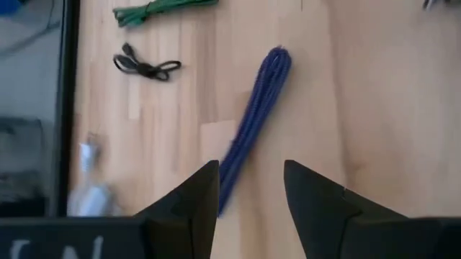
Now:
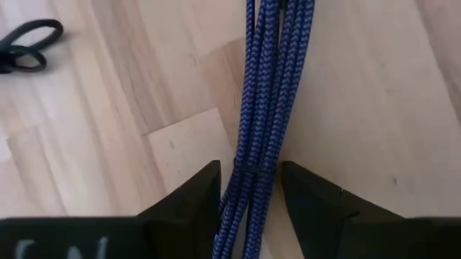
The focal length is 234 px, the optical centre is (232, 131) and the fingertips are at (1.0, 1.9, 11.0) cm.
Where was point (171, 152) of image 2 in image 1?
[209, 138]
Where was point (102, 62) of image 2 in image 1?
[192, 83]
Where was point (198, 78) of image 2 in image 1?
[232, 102]
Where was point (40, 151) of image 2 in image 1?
[151, 118]
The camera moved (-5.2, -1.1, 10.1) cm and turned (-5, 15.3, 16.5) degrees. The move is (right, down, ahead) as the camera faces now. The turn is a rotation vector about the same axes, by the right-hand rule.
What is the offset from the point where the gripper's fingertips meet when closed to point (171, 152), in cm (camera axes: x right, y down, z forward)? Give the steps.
Match in image 1: (209, 138)
Lens distortion: small
Without the rotation = (209, 138) rotated by (5, -15.3, -16.5) degrees = (144, 134)
Shift in x = 144 − 171 = -27 px
Pixels from centre = 144 − 232 = -88 px
Depth = (focal length × move right − pixels from centre × move ahead) / shift = (234 × (-5.2) − (-88) × 10.1) / (-27) = (-1216.8 − (-888.8)) / (-27) = -328 / (-27) = 12.1 cm
Right of the camera = (x − centre x) × depth / focal length = (171 − 232) × 12.1 / 234 = -3.2 cm
Down from the camera = (y − centre y) × depth / focal length = (152 − 131) × 12.1 / 234 = 1.1 cm
From the fingertips = (right, down, depth) − fingertips = (-3.2, 1.1, 12.1) − (1.0, 1.9, 11.0) = (-4.2, -0.8, 1.1) cm
If I closed now, would that point be between the fingertips? no
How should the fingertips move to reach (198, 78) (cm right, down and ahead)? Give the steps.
Match in image 1: (232, 102)
Lens distortion: small
Without the rotation = (232, 102) rotated by (5, -15.3, -16.5) degrees = (156, 90)
Shift in x = 156 − 198 = -42 px
Pixels from centre = 156 − 232 = -76 px
Depth = (focal length × move right − pixels from centre × move ahead) / shift = (234 × (-5.2) − (-76) × 10.1) / (-42) = (-1216.8 − (-767.6)) / (-42) = -449.2 / (-42) = 10.7 cm
Right of the camera = (x − centre x) × depth / focal length = (198 − 232) × 10.7 / 234 = -1.6 cm
Down from the camera = (y − centre y) × depth / focal length = (78 − 131) × 10.7 / 234 = -2.4 cm
From the fingertips = (right, down, depth) − fingertips = (-1.6, -2.4, 10.7) − (1.0, 1.9, 11.0) = (-2.6, -4.3, -0.3) cm
If I closed now, would that point be between the fingertips? no
